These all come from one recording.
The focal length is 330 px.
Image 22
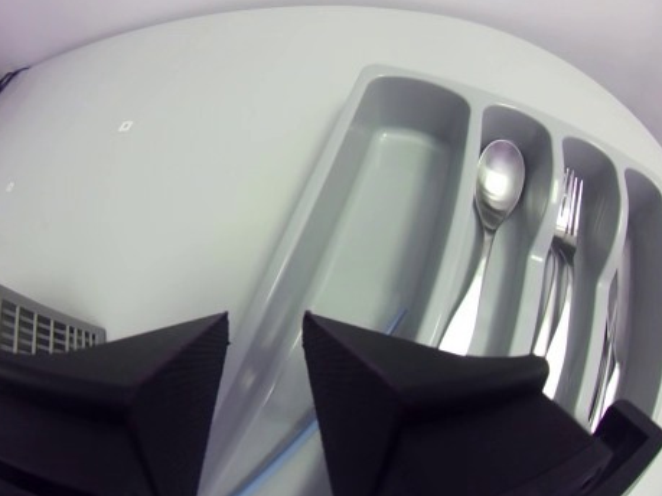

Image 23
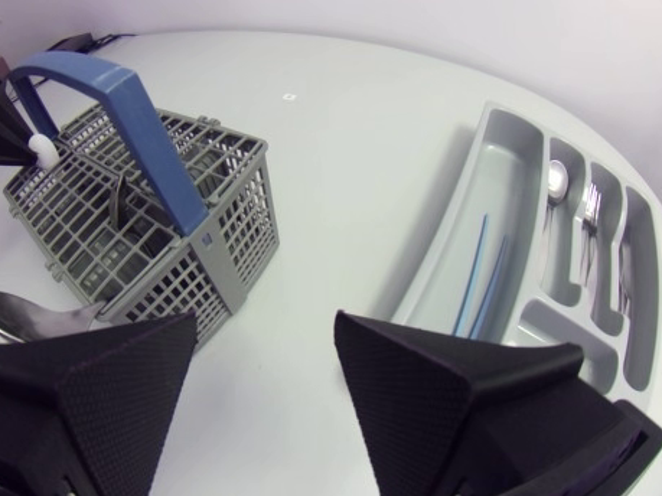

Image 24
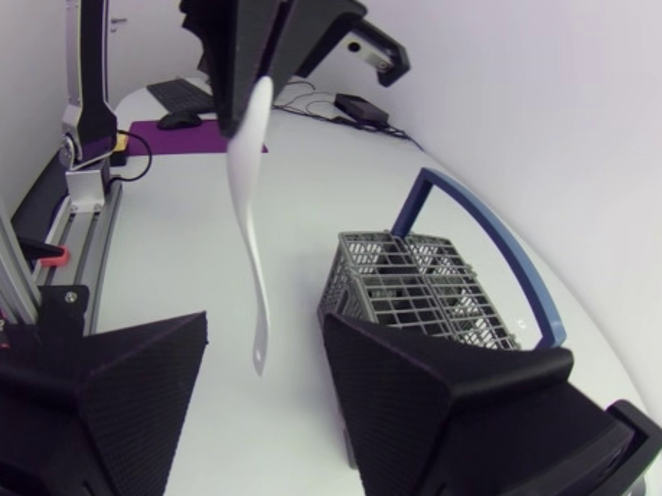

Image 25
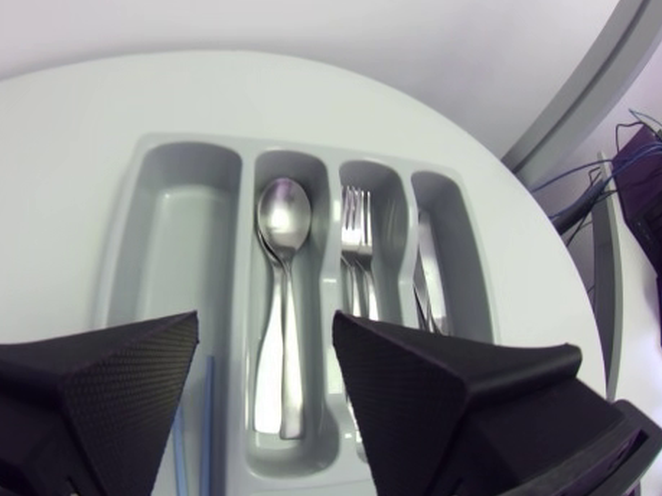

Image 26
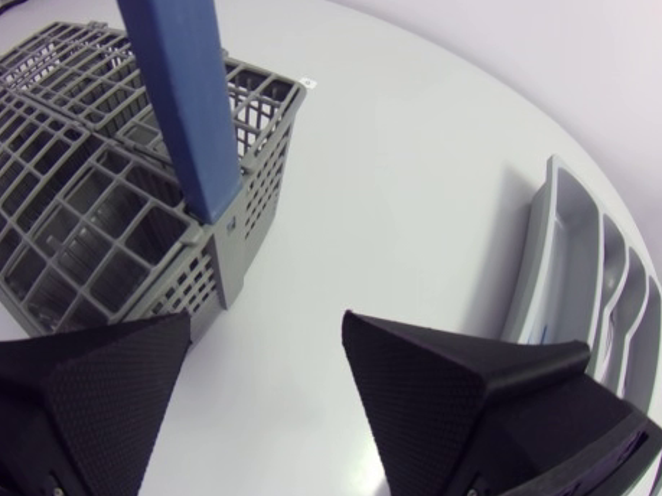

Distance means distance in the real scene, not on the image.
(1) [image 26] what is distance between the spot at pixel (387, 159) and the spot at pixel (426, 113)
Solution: Straight line: 10 centimetres.
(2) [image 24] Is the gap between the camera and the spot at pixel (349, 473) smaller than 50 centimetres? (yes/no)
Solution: Yes
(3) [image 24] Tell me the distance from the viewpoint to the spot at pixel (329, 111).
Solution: Maybe 118 centimetres.
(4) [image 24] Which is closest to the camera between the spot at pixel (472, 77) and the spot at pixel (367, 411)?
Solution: Looks like the spot at pixel (367, 411).
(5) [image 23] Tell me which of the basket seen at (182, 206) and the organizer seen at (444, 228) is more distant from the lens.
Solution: The organizer, it's more distant.
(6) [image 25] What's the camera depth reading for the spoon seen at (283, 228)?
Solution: Roughly 25 centimetres.
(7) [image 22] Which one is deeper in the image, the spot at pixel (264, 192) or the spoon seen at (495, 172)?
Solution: the spot at pixel (264, 192)
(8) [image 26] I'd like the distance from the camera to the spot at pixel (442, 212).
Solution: It's roughly 28 centimetres from the lens.
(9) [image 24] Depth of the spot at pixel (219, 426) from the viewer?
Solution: It's 26 centimetres away.
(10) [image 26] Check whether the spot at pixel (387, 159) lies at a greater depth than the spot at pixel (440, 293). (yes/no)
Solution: Yes
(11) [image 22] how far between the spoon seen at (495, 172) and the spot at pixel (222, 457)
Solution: Around 26 centimetres.
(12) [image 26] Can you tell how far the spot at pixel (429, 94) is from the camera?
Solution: It's about 37 centimetres away.
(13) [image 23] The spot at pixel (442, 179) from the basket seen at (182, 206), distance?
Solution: They're about 29 centimetres apart.
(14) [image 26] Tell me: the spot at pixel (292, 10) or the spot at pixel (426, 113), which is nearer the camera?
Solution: Closer: the spot at pixel (426, 113)
